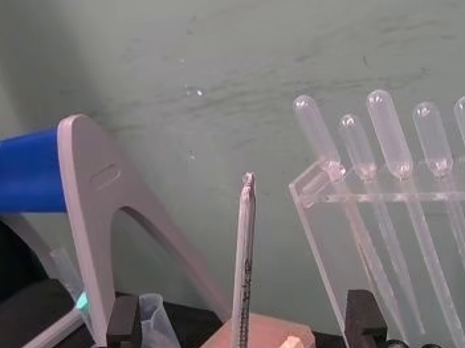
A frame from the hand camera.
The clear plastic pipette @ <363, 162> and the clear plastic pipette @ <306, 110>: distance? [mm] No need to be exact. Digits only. 48
